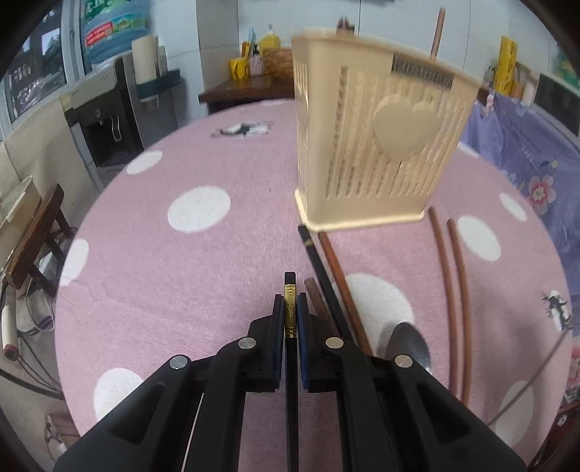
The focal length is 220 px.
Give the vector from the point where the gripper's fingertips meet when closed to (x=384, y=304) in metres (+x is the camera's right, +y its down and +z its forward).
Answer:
(0.069, 0.010, 0.018)

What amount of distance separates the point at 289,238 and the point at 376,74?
14.2cm

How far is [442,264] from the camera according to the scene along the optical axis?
168 millimetres

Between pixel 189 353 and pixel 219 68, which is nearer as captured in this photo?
pixel 189 353

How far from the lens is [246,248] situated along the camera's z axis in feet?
0.599

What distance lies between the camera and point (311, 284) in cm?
15.7

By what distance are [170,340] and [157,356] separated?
0.056 feet

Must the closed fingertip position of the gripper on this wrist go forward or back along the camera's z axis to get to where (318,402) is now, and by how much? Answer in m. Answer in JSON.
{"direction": "back", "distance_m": 0.023}

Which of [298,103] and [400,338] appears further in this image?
[298,103]

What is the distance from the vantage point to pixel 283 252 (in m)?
0.179

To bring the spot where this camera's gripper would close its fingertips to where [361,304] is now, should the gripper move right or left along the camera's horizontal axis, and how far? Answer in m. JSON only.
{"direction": "right", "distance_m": 0.051}

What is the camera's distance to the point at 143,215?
0.690ft

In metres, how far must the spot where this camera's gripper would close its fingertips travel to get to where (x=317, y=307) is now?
0.026

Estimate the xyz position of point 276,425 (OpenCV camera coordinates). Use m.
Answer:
(-0.009, 0.107, 0.099)

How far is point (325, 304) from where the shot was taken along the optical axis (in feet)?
0.491

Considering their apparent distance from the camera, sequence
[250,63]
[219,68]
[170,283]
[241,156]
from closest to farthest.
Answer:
[170,283], [241,156], [219,68], [250,63]

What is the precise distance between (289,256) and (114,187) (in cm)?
29.5

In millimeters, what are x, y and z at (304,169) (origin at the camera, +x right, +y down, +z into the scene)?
(11, -59, 170)

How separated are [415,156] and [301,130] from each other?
9.0 centimetres

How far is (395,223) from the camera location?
0.200m

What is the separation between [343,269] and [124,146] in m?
0.863

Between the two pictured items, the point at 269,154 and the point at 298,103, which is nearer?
the point at 298,103

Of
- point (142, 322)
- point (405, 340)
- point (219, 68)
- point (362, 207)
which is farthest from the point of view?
point (219, 68)

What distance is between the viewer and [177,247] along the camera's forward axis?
183 mm

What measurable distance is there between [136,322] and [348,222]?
0.199 m

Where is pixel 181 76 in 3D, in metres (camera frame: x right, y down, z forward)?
(-0.429, -0.651, 0.607)

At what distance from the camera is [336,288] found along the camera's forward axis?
15.8 centimetres
